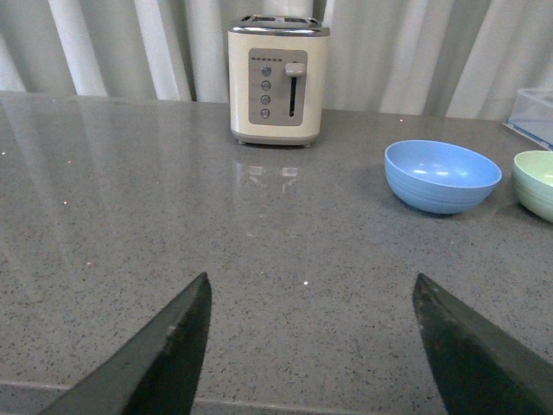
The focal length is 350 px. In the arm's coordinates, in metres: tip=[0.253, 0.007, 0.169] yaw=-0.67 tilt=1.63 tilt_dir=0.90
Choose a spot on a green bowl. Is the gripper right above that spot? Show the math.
Green bowl: at (536, 183)
Spot straight below the gripper: below the picture
Error right in the picture ≈ 0.288 m
Error up in the picture ≈ 0.278 m
Picture right, in the arm's axes = (cos(yaw), sin(yaw)) = (cos(-0.67), sin(-0.67)) = (0.784, -0.621)
Picture up, in the arm's axes = (-sin(yaw), cos(yaw)) = (0.621, 0.784)
Move = error right × picture right + error up × picture up = 0.288 × (0.784, -0.621) + 0.278 × (0.621, 0.784) = (0.398, 0.039) m
Goal = tip + move = (0.253, 0.007) + (0.398, 0.039) = (0.651, 0.046) m
Distance to move = √(0.398² + 0.039²) = 0.400 m
Lined up (within 0.02 m)? 0.400 ≥ 0.02, so no
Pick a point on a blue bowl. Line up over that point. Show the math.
Blue bowl: at (441, 175)
Spot straight below the gripper: below the picture
Error right in the picture ≈ 0.221 m
Error up in the picture ≈ 0.362 m
Picture right, in the arm's axes = (cos(yaw), sin(yaw)) = (cos(-0.67), sin(-0.67)) = (0.784, -0.621)
Picture up, in the arm's axes = (-sin(yaw), cos(yaw)) = (0.621, 0.784)
Move = error right × picture right + error up × picture up = 0.221 × (0.784, -0.621) + 0.362 × (0.621, 0.784) = (0.398, 0.147) m
Goal = tip + move = (0.253, 0.007) + (0.398, 0.147) = (0.651, 0.154) m
Distance to move = √(0.398² + 0.147²) = 0.424 m
Lined up already (within 0.02 m)? 0.424 ≥ 0.02, so no
